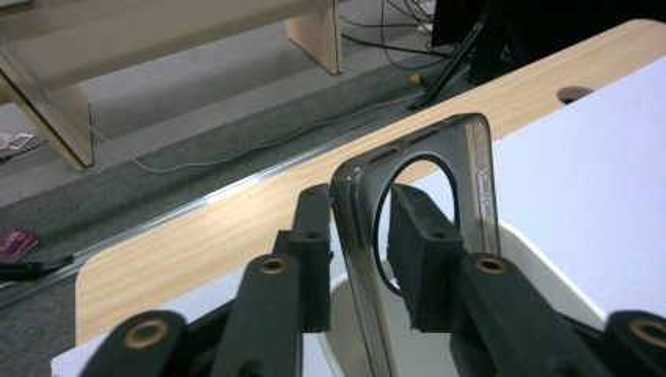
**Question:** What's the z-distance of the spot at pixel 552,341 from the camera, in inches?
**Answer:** 2.0 inches

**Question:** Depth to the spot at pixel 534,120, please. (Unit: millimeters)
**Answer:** 380 millimeters

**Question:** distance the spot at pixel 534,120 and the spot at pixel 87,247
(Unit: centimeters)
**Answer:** 136.9 centimeters

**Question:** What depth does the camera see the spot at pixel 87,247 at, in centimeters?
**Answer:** 117.4 centimeters

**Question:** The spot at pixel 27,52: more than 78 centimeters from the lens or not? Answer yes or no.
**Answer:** Yes

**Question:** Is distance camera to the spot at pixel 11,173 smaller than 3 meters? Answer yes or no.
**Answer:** Yes

